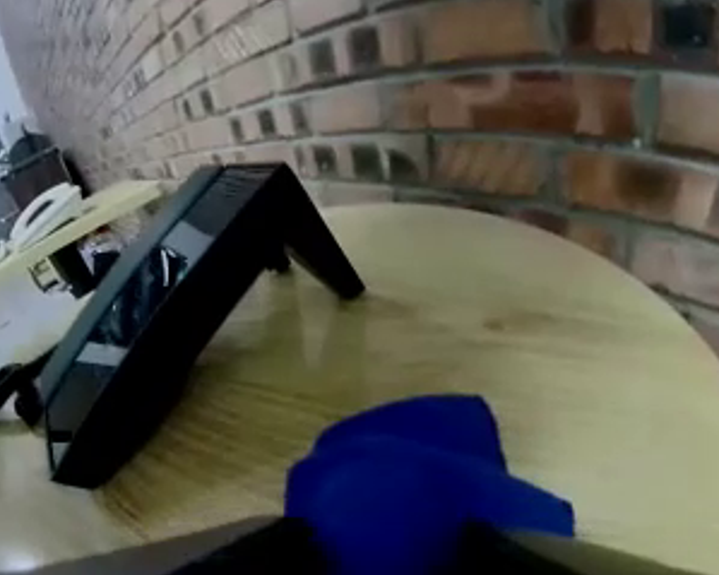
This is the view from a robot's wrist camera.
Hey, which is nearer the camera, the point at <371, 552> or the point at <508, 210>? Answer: The point at <371, 552>.
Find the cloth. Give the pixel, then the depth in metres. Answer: <405, 561>, 0.081 meters
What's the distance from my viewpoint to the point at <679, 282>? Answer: ~0.243 meters.
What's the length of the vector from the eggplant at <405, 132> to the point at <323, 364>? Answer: I don't see the eggplant anywhere in the frame.
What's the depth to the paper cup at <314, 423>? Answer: I don't see a paper cup.
